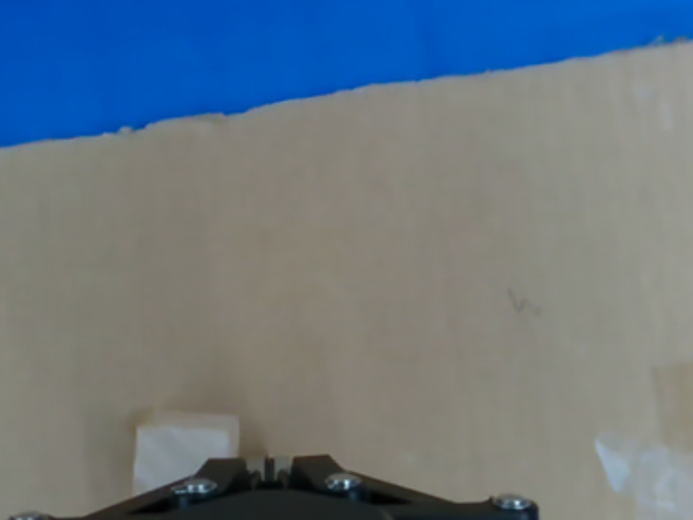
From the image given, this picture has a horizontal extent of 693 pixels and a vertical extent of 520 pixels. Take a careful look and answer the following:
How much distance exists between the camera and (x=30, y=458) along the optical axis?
28.6 cm

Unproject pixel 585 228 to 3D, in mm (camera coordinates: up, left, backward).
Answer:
(11, -83, -298)

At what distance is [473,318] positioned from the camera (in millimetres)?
295

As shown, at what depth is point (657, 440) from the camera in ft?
0.967

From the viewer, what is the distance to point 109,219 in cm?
29.2

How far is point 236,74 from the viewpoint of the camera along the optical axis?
0.298 meters

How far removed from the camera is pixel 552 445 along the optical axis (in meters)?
0.293

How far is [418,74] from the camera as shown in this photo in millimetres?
300

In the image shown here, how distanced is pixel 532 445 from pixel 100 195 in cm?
17.5

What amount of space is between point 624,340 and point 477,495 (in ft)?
0.241

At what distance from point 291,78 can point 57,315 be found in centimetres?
11.9

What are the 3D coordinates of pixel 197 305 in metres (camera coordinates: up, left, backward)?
(-0.016, 0.053, -0.291)

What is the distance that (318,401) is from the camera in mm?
291

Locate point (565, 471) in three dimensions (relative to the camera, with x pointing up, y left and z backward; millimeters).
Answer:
(-72, -74, -293)

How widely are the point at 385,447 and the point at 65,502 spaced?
0.114 m

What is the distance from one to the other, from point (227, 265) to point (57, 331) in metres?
0.065

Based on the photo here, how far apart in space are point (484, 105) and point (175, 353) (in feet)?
0.461

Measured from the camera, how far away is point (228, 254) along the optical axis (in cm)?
29.3
